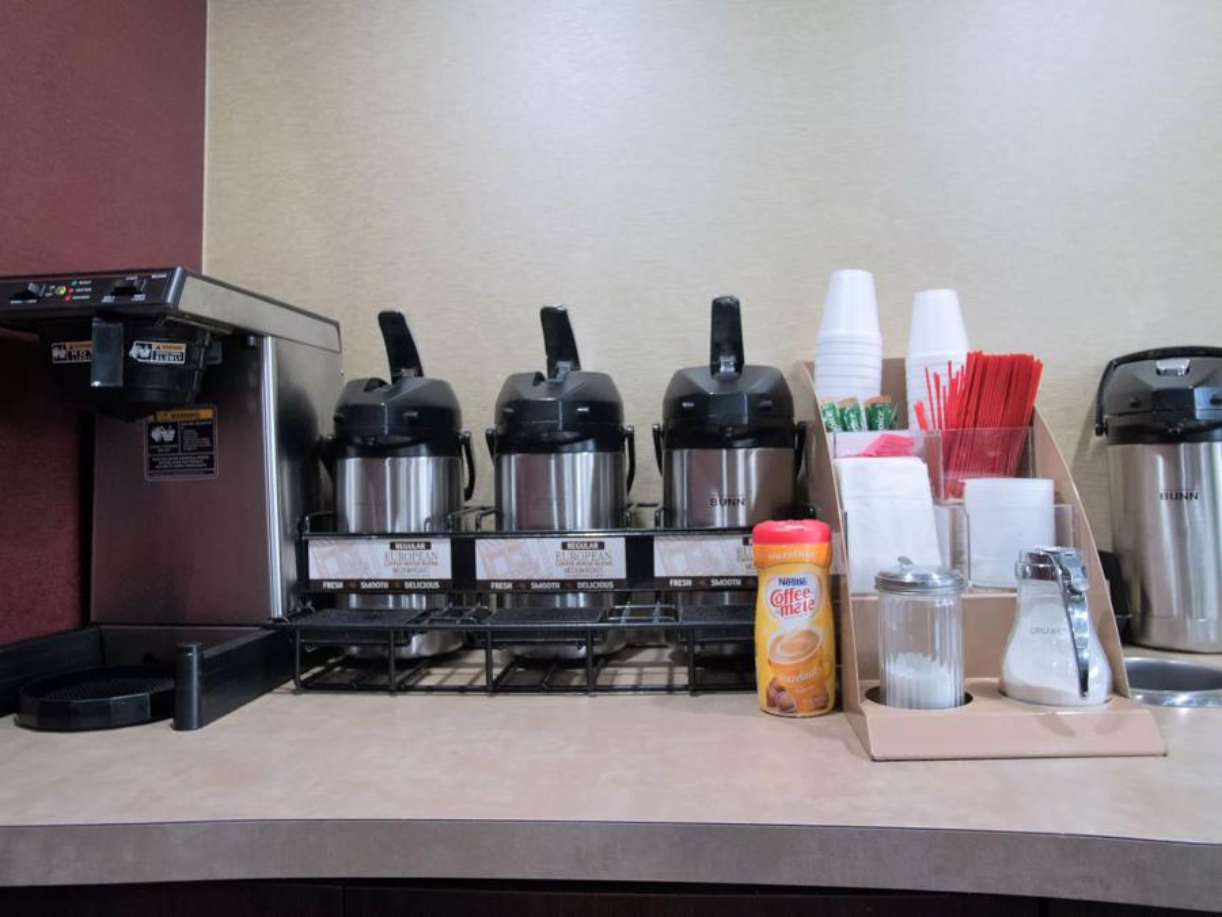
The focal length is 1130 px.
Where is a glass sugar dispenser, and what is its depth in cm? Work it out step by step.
Position in the image: (921, 636)
Edge pixels: (915, 564), (923, 709)
Size in the image = √((923 - 915)² + (709 - 564)²) = 145 px
Actual size ≈ 13.0 cm
Distance = focal length · actual size / size in the image = 1130 · 13.0 / 145 = 101.3 cm
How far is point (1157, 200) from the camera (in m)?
1.481
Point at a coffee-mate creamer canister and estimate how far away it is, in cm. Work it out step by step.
Position in the image: (794, 618)
Edge pixels: (790, 522), (797, 715)
Size in the image = √((797 - 790)² + (715 - 522)²) = 193 px
Actual size ≈ 18.3 cm
Distance = focal length · actual size / size in the image = 1130 · 18.3 / 193 = 107.1 cm
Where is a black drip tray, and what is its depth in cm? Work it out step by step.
Position in the image: (98, 698)
Edge pixels: (18, 708), (173, 689)
Size in the image = √((173 - 18)² + (708 - 689)²) = 156 px
Actual size ≈ 15.0 cm
Distance = focal length · actual size / size in the image = 1130 · 15.0 / 156 = 108.7 cm
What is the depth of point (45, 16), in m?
1.294
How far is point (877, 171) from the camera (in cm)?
151.9
